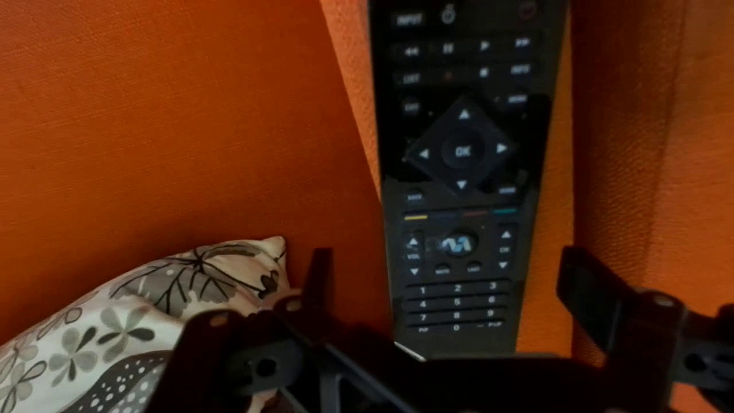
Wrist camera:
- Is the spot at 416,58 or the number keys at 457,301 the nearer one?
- the spot at 416,58
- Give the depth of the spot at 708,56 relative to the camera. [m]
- 0.16 meters
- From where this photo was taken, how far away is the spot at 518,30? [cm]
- 12 centimeters
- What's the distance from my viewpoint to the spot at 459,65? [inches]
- 5 inches
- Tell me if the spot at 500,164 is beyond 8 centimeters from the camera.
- yes
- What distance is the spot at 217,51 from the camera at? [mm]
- 330 millimeters
